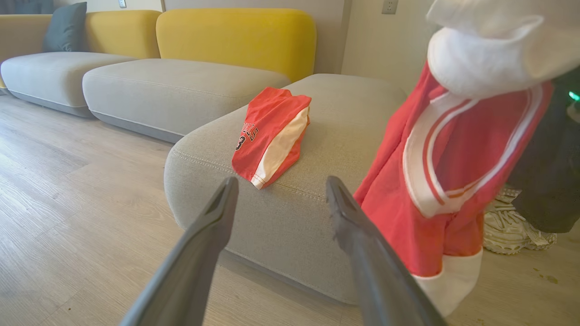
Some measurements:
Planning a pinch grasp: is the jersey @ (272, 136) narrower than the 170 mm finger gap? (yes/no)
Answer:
Yes.
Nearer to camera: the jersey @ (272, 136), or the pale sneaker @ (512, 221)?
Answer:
jersey
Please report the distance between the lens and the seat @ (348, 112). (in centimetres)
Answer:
63.3
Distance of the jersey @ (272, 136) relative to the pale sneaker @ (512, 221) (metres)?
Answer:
0.833
